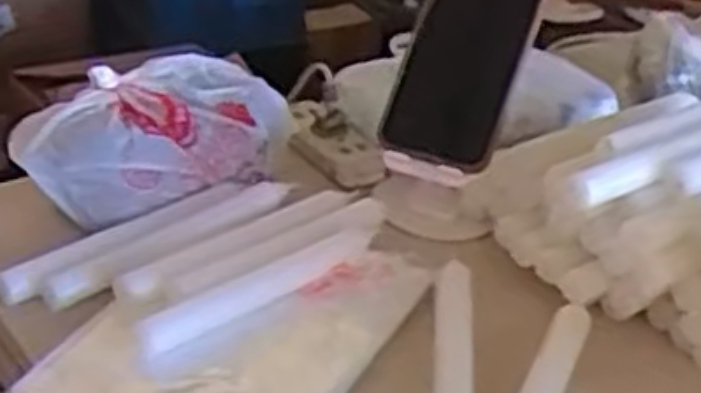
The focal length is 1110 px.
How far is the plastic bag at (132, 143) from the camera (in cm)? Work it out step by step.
Edge pixels: (19, 168), (277, 91)
Actual size ~ 18.7 cm
Apparent size = sqrt((277 - 19)**2 + (168 - 91)**2) = 269 px
Depth = focal length * actual size / apparent size = 1110 * 18.7 / 269 = 77.2 cm
